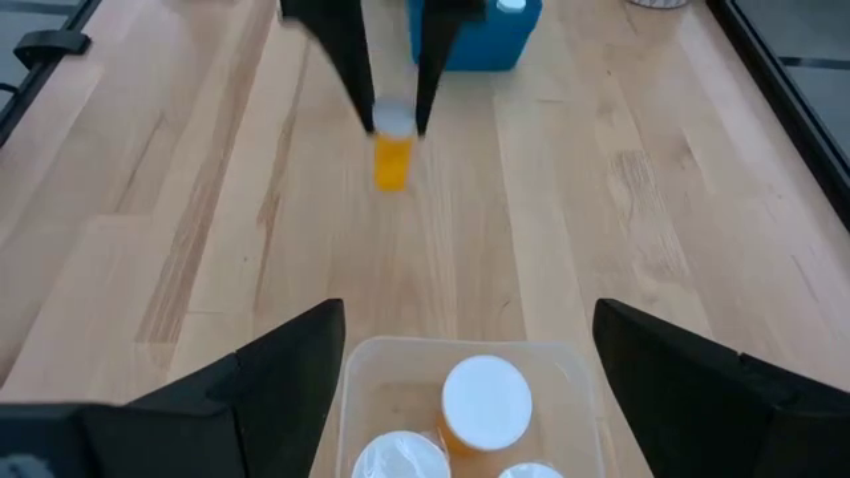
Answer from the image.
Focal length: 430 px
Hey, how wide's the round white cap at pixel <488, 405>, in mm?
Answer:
44 mm
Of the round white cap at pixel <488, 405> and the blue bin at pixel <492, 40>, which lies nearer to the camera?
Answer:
the round white cap
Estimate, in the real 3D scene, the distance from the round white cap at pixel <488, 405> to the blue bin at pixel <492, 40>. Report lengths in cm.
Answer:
34.2 cm
